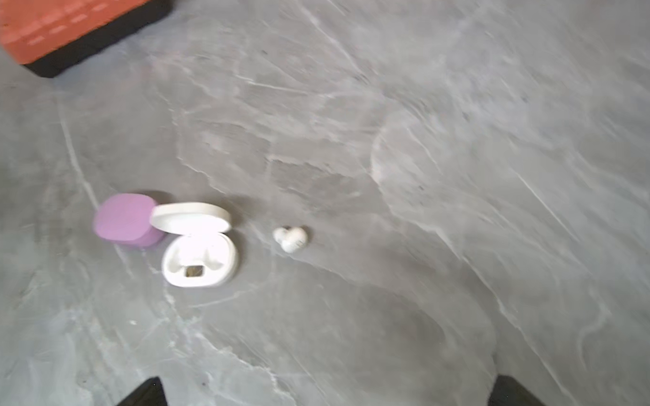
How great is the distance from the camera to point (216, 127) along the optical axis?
0.328 m

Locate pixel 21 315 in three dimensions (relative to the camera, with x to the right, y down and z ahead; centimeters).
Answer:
(-26.7, 9.3, 27.9)

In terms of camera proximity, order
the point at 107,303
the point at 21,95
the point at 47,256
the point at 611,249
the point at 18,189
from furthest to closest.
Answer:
the point at 21,95
the point at 18,189
the point at 47,256
the point at 107,303
the point at 611,249

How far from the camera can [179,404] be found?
0.745 feet

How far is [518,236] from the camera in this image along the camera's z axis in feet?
0.768

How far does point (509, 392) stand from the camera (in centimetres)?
8.0

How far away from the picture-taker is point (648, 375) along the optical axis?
0.189m

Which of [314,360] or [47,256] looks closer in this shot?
[314,360]

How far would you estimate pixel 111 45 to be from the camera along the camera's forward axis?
411 millimetres

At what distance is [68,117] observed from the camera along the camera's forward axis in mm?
374

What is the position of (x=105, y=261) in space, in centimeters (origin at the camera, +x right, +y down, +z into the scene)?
(-19.6, 5.0, 28.6)

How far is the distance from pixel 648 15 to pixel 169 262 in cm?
46.0

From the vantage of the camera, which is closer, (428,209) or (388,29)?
(428,209)

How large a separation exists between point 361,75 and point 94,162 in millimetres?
287

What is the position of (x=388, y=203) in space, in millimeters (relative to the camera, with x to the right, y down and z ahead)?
(51, 1, 262)

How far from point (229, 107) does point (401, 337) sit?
26.1 cm

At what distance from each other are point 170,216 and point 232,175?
7.5 centimetres

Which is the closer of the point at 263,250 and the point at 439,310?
the point at 439,310

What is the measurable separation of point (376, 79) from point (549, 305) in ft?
0.746

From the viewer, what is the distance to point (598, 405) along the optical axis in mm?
188

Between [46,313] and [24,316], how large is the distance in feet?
0.071

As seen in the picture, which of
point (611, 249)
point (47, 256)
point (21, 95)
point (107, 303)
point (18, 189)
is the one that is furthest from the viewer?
point (21, 95)

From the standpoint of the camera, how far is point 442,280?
0.759ft
